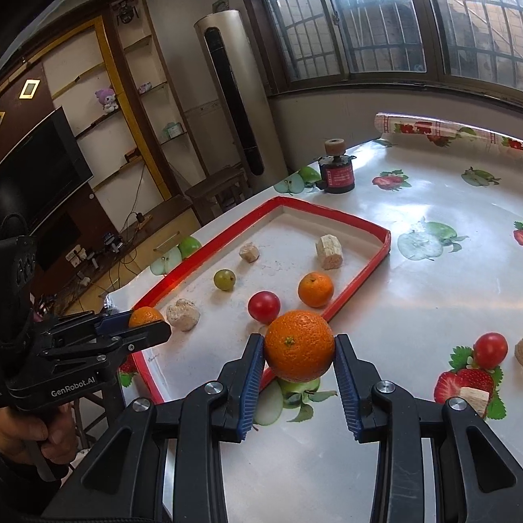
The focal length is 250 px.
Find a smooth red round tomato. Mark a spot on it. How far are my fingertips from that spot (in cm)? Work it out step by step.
Where the fingertips would meet: at (299, 345), depth ≈ 12.9 cm
Smooth red round tomato: at (265, 305), depth ≈ 23.9 cm
Forward = object depth − fingertip depth = 23.9 − 12.9 = 11.0 cm
Right of the fingertips ≈ -3.2 cm
Down from the fingertips ≈ -0.8 cm
Straight-line distance = √(forward² + right² + down²) = √(11.0² + (-3.2)² + (-0.8)²) = 11.5 cm
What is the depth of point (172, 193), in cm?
184.6
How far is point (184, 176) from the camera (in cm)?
184.5
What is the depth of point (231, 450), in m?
0.169
